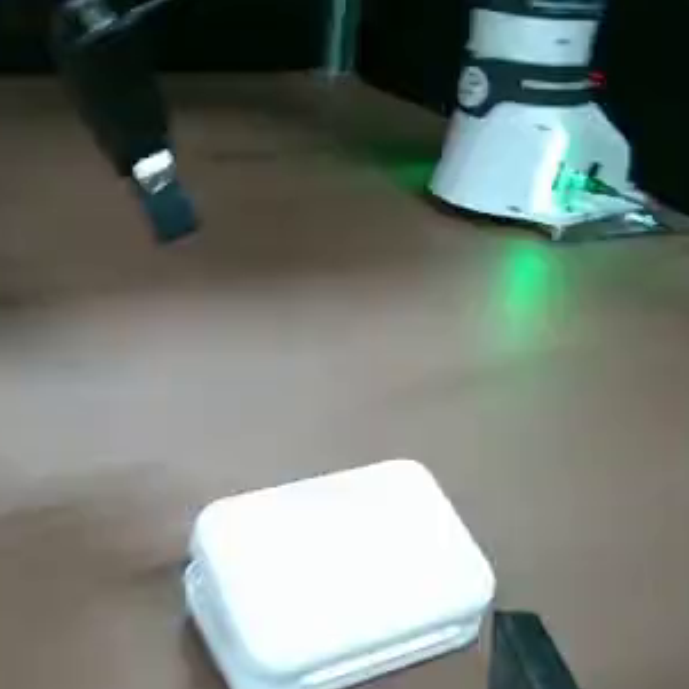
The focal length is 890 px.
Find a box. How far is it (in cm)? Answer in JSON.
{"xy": [339, 580], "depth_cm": 32.7}
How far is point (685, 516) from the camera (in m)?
0.452
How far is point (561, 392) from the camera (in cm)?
56.1
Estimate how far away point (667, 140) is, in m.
0.879
